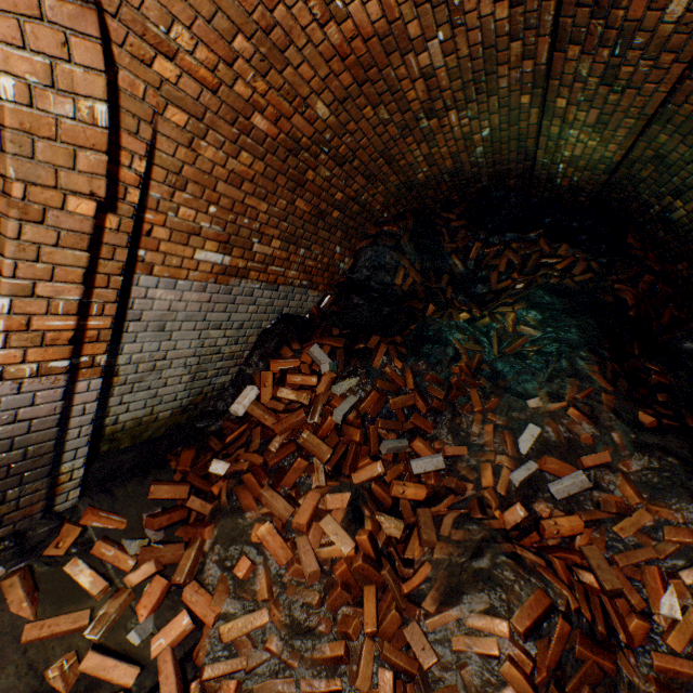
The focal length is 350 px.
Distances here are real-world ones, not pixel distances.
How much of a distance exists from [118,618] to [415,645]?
6.67 feet

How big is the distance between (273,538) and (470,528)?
1.56 meters

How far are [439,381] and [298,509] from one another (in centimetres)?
193

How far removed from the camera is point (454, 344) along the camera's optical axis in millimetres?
4113

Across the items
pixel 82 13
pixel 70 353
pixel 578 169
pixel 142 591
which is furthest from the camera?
pixel 578 169

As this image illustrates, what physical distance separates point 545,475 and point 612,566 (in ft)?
2.54

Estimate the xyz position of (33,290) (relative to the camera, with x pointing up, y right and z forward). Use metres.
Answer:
(0.29, -1.60, 1.77)

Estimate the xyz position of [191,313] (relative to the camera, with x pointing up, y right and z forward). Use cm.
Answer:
(29, -137, 306)

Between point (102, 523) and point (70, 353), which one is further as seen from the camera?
point (102, 523)

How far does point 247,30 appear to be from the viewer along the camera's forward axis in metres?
2.02

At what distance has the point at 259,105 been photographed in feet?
8.06

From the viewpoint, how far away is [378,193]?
439 cm

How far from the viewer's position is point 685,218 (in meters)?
3.69

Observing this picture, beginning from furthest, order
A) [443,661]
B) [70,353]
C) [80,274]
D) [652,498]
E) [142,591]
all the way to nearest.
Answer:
[652,498] > [142,591] > [443,661] > [70,353] > [80,274]

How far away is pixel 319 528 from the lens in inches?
109

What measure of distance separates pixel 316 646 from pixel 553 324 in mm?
4106

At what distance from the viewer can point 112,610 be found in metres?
2.31

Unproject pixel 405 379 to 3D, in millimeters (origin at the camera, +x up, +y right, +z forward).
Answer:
(-351, 628, 3686)

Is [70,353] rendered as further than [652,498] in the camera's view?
No

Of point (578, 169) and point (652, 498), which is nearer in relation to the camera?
point (652, 498)

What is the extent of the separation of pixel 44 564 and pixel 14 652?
0.46 metres

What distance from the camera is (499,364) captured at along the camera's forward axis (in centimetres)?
407

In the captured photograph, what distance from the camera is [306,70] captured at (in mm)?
2432
